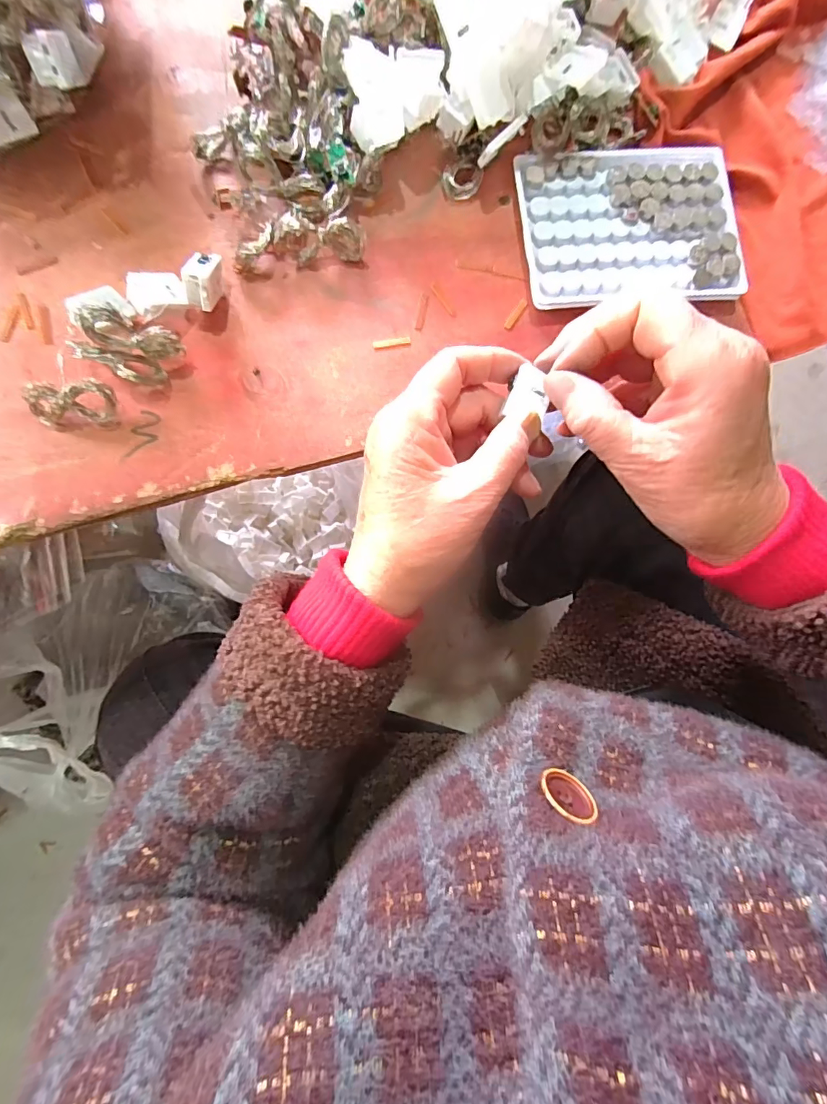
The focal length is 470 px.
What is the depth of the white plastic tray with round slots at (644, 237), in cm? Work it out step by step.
Edge pixels: (522, 231), (739, 232)
Physical size: about 12.9 cm
Size in pixels = sqrt((739 - 522)^2 + (232 - 231)^2) = 217 px
Depth = focal length * physical size / size in pixels = 470 * 12.9 / 217 = 27.9 cm
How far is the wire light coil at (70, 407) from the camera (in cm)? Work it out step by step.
Edge pixels: (28, 408), (118, 402)
Physical size: about 4.7 cm
Size in pixels = sqrt((118 - 28)^2 + (408 - 402)^2) = 90 px
Depth = focal length * physical size / size in pixels = 470 * 4.7 / 90 = 24.5 cm
